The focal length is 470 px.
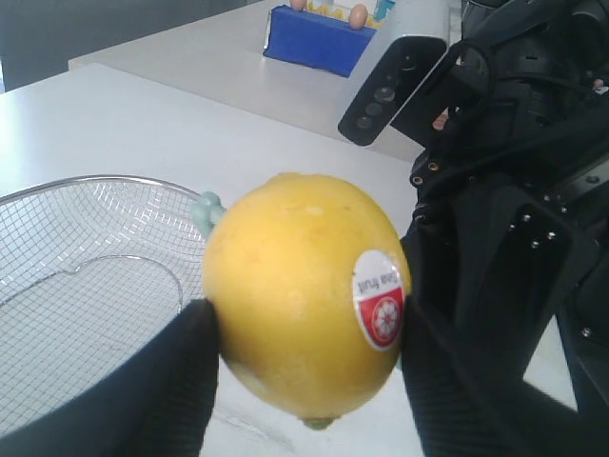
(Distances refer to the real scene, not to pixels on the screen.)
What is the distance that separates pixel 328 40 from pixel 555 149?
944mm

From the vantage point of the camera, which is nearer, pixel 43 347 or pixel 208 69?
pixel 43 347

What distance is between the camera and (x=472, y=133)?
0.201 m

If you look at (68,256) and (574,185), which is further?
(68,256)

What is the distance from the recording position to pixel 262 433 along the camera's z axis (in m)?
0.324

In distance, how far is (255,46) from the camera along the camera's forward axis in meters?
1.157

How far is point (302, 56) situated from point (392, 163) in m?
0.493

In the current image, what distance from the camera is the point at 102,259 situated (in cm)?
41.3

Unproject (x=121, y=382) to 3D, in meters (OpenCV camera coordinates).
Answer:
(-0.030, 0.029, 0.079)

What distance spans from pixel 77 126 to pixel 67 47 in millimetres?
702

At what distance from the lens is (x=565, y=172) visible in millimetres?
186

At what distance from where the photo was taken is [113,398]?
0.074 meters

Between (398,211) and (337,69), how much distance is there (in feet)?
1.930

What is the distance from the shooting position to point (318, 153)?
68.4 cm

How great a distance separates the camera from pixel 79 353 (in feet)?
1.109

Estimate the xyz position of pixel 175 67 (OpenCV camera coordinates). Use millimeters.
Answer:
(-248, -272, 916)

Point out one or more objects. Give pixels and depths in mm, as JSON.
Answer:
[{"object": "lemon", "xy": [300, 295], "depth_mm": 100}, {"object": "blue box", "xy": [318, 39], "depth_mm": 1061}]

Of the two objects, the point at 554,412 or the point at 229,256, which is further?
the point at 229,256
